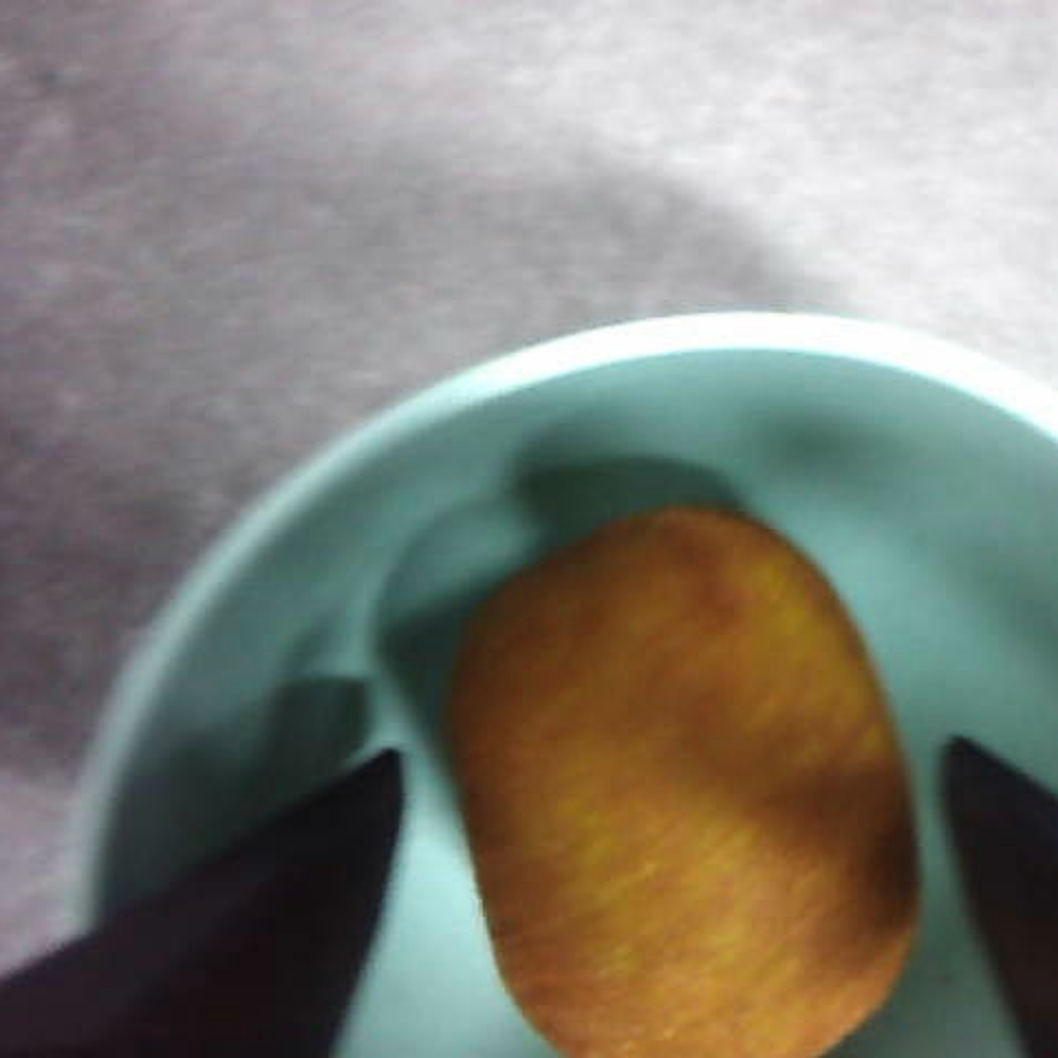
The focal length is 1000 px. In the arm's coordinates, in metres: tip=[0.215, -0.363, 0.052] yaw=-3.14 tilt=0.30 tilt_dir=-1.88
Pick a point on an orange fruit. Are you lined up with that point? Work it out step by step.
Orange fruit: at (682, 783)
Going straight down, the gripper lands at: (688, 770)
Error right in the image ~ -0.002 m
Error up in the image ~ 0.006 m
Image right, in the arm's axes = (cos(yaw), sin(yaw)) = (cos(-3.14), sin(-3.14)) = (-1.000, -0.002)
Image up, in the arm's axes = (-sin(yaw), cos(yaw)) = (0.002, -1.000)
Move = error right * image right + error up * image up = -0.002 * (-1.000, -0.002) + 0.006 * (0.002, -1.000) = (0.002, -0.006) m
Goal = tip + move = (0.215, -0.363) + (0.002, -0.006) = (0.217, -0.369) m
Length of the move = sqrt(0.002**2 + (-0.006)**2) = 0.006 m
Lined up (within 0.02 m)? 0.006 < 0.02, so yes
